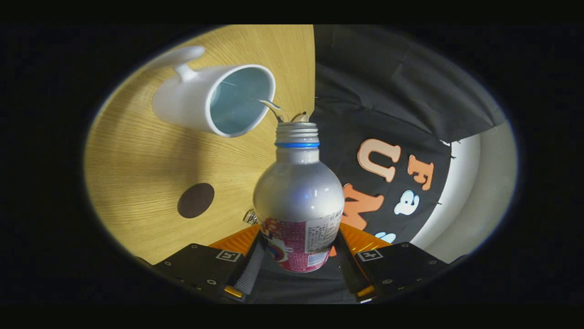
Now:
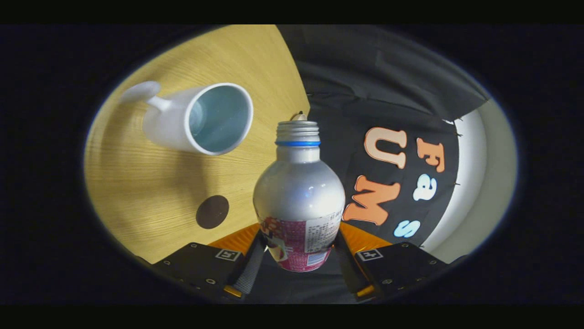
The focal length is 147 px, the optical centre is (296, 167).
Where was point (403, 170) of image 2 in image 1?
[390, 184]
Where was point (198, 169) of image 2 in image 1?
[193, 152]
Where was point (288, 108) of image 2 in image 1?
[294, 106]
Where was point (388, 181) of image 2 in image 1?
[373, 192]
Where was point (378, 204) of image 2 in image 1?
[359, 214]
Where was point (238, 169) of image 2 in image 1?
[232, 159]
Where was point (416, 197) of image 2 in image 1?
[396, 211]
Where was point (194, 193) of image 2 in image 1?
[182, 177]
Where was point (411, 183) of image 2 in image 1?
[394, 197]
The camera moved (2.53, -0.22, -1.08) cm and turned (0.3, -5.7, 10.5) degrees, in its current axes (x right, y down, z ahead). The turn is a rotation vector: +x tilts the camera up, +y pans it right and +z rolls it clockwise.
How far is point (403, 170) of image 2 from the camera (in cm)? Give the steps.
Match in image 1: (390, 184)
Lens distortion: too large to triangulate
Depth ≈ 73.8 cm
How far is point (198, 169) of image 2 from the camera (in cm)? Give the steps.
Match in image 1: (193, 152)
Lens distortion: too large to triangulate
Depth ≈ 21.0 cm
